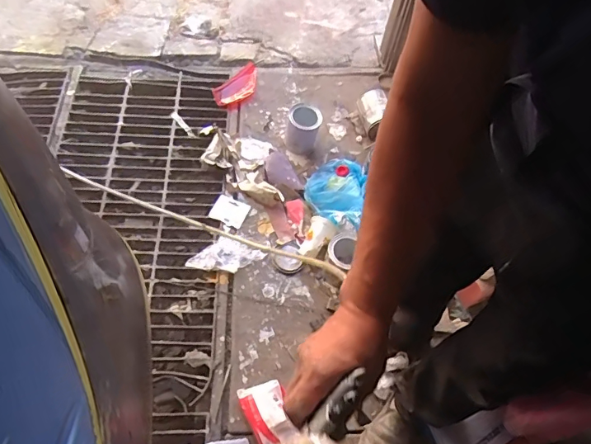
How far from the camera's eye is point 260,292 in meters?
1.29

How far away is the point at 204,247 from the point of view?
4.335 ft

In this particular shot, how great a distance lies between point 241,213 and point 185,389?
51.7 cm

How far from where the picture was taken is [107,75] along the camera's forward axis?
1.62 m

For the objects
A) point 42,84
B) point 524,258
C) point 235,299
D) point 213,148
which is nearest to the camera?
point 524,258

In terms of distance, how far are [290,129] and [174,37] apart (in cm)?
69.2

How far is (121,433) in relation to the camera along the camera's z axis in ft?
3.09

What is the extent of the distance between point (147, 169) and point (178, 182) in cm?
11.2

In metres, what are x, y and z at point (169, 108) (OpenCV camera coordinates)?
(-0.426, -0.383, 1.559)

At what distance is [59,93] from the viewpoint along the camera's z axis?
1558 millimetres

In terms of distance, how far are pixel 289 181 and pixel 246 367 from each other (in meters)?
0.57

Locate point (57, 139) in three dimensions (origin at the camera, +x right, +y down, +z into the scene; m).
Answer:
(-0.767, -0.267, 1.485)

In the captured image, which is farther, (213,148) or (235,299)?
(213,148)

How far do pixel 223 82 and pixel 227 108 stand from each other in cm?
12.6

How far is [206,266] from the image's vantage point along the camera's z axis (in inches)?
50.57

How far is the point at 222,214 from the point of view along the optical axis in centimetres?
138.1

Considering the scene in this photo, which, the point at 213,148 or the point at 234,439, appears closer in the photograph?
the point at 234,439

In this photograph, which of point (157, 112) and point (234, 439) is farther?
point (157, 112)

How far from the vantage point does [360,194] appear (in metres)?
1.40

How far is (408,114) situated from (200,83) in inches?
51.73

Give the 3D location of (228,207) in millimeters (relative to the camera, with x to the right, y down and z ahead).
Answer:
(-202, -44, 1393)

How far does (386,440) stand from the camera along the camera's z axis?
42.71 inches

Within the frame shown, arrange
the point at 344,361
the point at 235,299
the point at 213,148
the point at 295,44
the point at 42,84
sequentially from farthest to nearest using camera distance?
the point at 295,44 → the point at 42,84 → the point at 213,148 → the point at 235,299 → the point at 344,361
